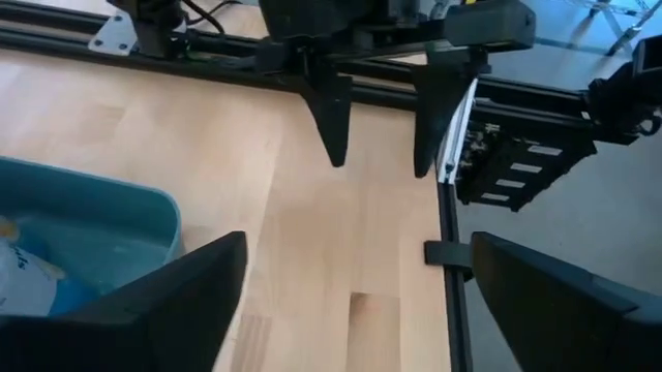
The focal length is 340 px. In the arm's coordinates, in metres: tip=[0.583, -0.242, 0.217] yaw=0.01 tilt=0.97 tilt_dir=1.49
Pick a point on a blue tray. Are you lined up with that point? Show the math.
Blue tray: at (93, 223)
Spot straight below the gripper: (314, 354)
Offset right in the picture: about -0.210 m
Offset up in the picture: about 0.103 m
Picture right, in the arm's axes = (cos(yaw), sin(yaw)) = (cos(0.01), sin(0.01)) = (1.000, 0.010)
Picture up, in the arm's axes = (-sin(yaw), cos(yaw)) = (-0.010, 1.000)
Move = offset right * picture right + offset up * picture up = -0.210 * (1.000, 0.010) + 0.103 * (-0.010, 1.000) = (-0.211, 0.101) m
Target = tip + move = (0.583, -0.242) + (-0.211, 0.101) = (0.372, -0.141) m
Length of the move = sqrt((-0.211)^2 + 0.101^2) = 0.234 m
Lined up (within 0.02 m)? 0.234 >= 0.02, so no
